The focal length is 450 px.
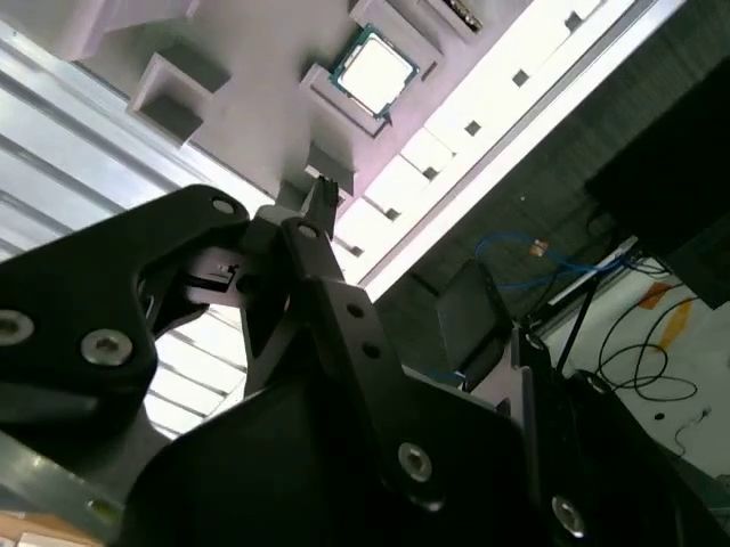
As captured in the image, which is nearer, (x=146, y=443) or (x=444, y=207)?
(x=146, y=443)

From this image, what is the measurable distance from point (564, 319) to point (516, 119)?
118.4 cm

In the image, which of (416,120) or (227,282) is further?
(416,120)

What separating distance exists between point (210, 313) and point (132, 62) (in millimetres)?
195

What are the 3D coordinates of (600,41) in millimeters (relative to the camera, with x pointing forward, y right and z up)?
(266, 141, 136)

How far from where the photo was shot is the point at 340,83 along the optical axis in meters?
0.257

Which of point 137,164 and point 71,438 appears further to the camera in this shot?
point 137,164

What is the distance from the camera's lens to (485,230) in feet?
4.288

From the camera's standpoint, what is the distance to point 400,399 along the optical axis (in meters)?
0.076

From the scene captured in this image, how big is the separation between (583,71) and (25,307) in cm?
30.7

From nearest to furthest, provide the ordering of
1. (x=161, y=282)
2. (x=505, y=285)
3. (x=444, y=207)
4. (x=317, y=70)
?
(x=161, y=282)
(x=317, y=70)
(x=444, y=207)
(x=505, y=285)

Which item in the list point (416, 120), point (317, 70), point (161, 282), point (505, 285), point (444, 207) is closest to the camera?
point (161, 282)

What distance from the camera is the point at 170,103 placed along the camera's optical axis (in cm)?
26.6

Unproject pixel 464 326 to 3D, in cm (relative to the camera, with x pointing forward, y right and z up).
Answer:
(14.3, 3.2, -1.8)

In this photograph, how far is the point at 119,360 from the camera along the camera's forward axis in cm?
6.3

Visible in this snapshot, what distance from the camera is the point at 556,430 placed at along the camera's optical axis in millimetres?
88

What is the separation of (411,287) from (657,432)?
109.3 centimetres

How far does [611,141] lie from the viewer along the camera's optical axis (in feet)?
3.814

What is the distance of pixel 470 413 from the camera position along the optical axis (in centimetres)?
8.9

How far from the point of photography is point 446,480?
67 millimetres

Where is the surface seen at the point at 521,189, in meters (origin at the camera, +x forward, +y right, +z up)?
(1.236, 0.434, 0.220)

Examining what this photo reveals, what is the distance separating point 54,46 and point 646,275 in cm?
140.2

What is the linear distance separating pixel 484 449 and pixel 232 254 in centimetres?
6.8
